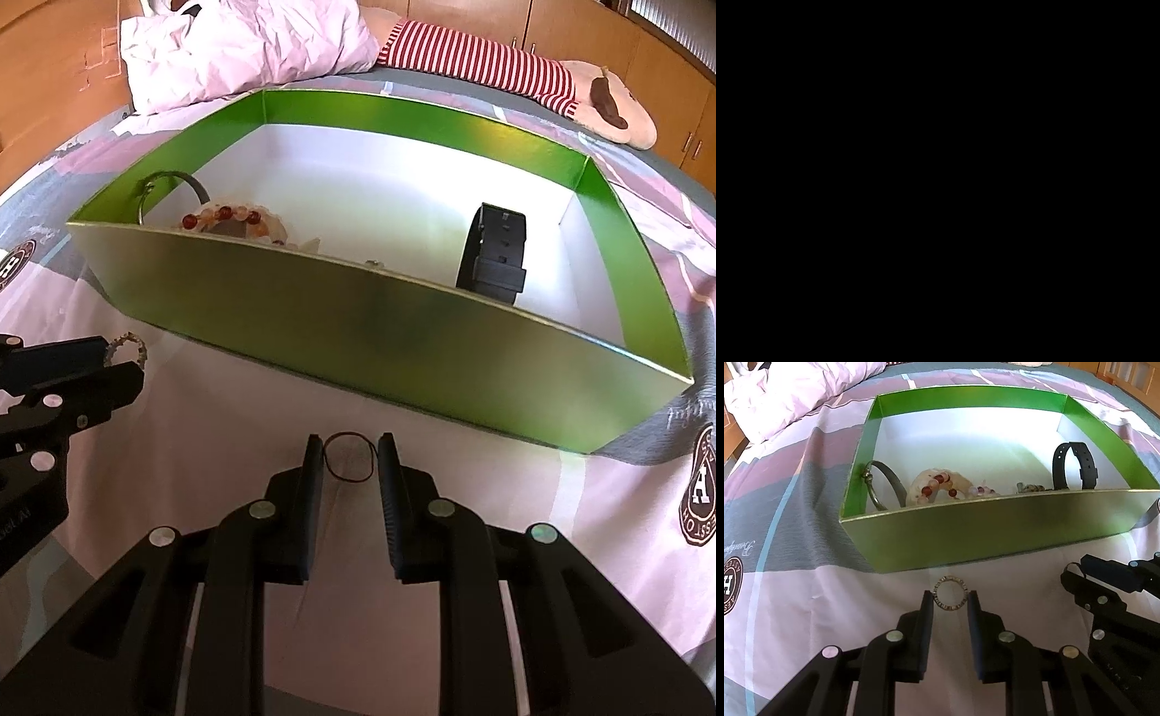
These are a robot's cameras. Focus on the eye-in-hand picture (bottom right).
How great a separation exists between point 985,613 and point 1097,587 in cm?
8.2

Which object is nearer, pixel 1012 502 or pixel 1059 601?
pixel 1012 502

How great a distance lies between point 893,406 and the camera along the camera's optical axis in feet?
0.74

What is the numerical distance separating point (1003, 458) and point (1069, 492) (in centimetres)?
14.6

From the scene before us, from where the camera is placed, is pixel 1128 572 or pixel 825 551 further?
pixel 825 551

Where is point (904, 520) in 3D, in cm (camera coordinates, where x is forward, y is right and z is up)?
(11.2, -2.0, 1.0)

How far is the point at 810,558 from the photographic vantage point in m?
0.17

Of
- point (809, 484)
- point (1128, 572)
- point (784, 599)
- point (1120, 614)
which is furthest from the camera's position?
point (809, 484)

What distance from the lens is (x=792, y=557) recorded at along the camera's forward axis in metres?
0.17

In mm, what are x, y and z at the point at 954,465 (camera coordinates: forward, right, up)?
(230, 14, 84)

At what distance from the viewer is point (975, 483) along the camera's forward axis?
0.21 metres

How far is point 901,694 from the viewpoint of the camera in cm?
11.3

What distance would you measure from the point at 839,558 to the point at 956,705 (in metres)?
0.15

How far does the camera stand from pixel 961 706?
0.352 ft

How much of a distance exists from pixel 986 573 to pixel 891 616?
0.261 feet

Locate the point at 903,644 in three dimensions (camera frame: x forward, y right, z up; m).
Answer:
(0.075, -0.016, -0.041)

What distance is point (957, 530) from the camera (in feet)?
0.41

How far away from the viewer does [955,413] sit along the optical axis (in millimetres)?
245

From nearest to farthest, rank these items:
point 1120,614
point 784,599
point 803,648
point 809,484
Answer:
point 1120,614, point 803,648, point 784,599, point 809,484

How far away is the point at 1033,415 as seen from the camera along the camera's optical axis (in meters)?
0.25

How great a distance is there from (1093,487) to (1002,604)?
136 mm

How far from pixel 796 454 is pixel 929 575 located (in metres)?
0.33
